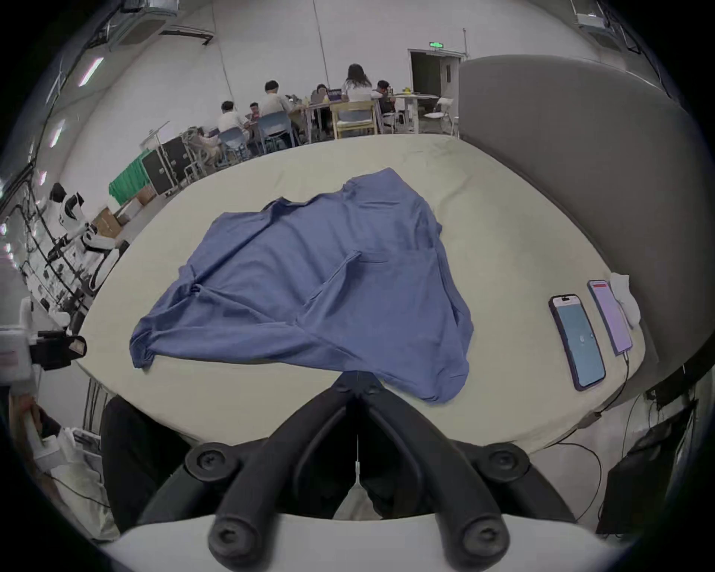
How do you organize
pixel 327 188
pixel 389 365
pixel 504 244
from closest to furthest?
pixel 389 365
pixel 504 244
pixel 327 188

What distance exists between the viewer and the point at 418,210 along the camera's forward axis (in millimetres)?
433

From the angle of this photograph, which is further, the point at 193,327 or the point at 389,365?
the point at 193,327

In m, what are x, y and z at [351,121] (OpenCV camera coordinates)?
(-0.077, -2.103, 2.187)

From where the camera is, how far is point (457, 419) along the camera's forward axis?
0.194 metres

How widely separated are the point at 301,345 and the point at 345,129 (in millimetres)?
2904

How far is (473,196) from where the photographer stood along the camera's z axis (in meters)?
0.492

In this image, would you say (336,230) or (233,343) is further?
(336,230)

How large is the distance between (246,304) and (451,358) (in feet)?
1.065

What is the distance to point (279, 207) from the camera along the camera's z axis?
0.528 metres

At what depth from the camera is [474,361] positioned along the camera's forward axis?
0.768 ft

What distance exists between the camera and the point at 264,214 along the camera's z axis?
530mm

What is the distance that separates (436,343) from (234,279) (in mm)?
375

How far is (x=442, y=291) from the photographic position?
298mm

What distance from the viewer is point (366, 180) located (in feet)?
1.804

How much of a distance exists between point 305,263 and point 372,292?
0.143 metres

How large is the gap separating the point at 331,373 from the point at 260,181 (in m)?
0.836

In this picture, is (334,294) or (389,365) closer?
(389,365)

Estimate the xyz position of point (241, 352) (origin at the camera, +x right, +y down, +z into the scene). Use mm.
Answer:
(-167, 95, 267)

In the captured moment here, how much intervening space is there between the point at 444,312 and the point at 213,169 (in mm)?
4726

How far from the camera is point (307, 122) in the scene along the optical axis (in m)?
2.653

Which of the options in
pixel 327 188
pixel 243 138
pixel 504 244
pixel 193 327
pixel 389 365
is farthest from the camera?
pixel 243 138

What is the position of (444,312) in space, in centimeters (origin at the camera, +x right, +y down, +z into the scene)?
(11.9, 3.5, 27.2)
